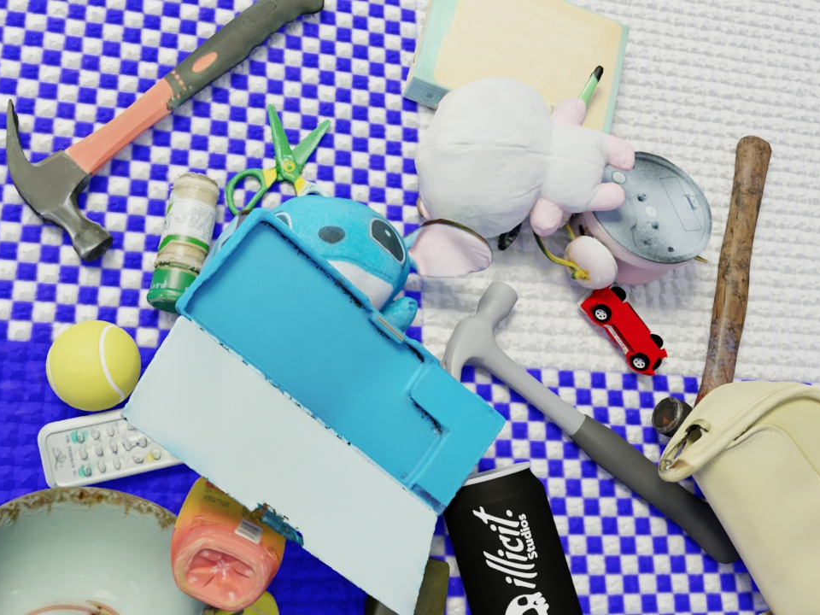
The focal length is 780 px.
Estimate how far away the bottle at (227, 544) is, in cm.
53.4
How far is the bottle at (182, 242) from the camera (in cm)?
61.9
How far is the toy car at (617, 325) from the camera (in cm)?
70.0
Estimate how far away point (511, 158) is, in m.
0.608
